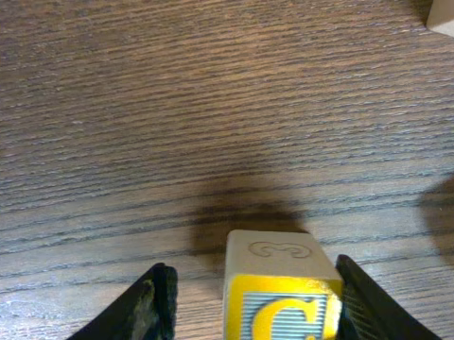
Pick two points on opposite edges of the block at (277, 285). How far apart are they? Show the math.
Physical span: about 3.0 cm
Edges: (224, 285), (342, 285)
Apparent span = 342 - 224 = 118 px
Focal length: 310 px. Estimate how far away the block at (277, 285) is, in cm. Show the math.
Depth = focal length * physical span / apparent span = 310 * 3.0 / 118 = 7.9 cm
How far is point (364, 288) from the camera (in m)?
0.08
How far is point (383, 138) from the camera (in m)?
0.10
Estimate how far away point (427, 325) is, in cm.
11.7
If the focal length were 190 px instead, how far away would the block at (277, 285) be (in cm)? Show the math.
Depth = focal length * physical span / apparent span = 190 * 3.0 / 118 = 4.8 cm
